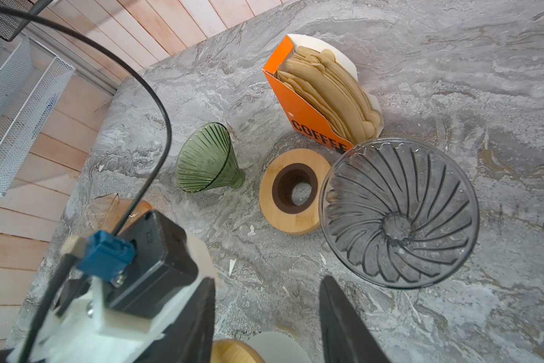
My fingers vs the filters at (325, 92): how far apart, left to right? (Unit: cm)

Right by 6.9cm

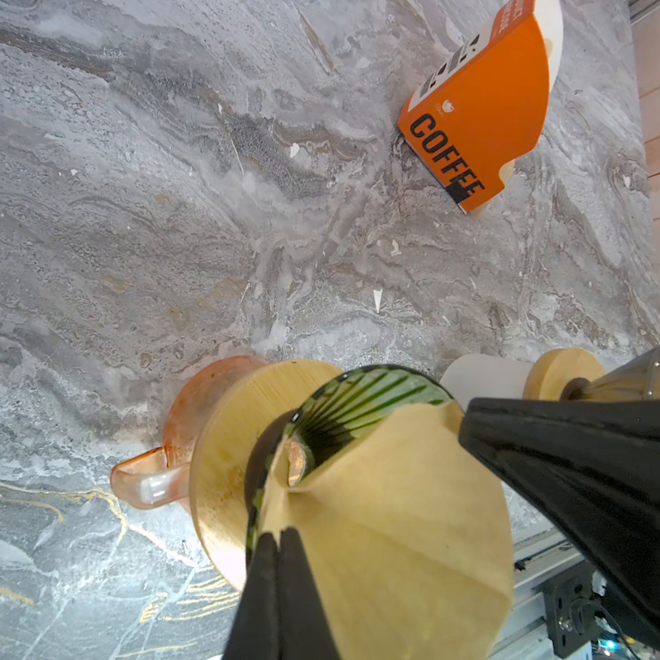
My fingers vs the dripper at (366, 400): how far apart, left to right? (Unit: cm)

Right by 3.3cm

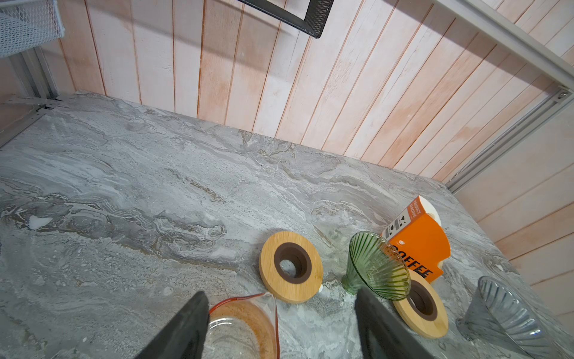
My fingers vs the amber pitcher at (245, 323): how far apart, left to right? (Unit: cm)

Left by 4.3cm

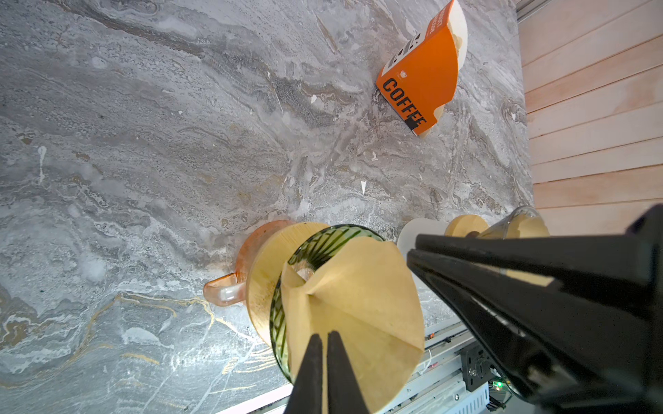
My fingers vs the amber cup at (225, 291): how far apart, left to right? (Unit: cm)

Left by 7.6cm

